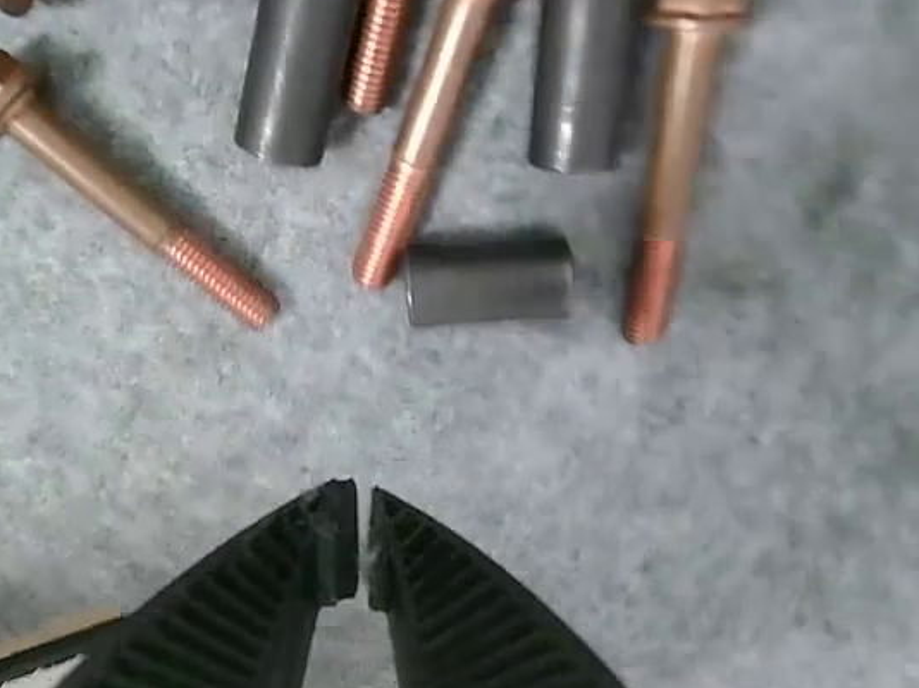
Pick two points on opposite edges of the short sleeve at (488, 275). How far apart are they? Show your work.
Actual size ≈ 3.5 cm
Endpoints: (407, 280), (574, 271)
Size in pixels = √((574 - 407)² + (280 - 271)²) = 167 px
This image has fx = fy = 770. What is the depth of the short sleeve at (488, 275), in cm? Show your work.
Depth = focal length · actual size / size in pixels = 770 · 3.5 / 167 = 16.1 cm
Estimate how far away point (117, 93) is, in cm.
16.1
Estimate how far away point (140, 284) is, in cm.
18.0
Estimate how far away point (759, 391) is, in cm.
18.6
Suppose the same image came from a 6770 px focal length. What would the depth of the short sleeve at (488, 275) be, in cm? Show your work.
Depth = focal length · actual size / size in pixels = 6770 · 3.5 / 167 = 141.9 cm
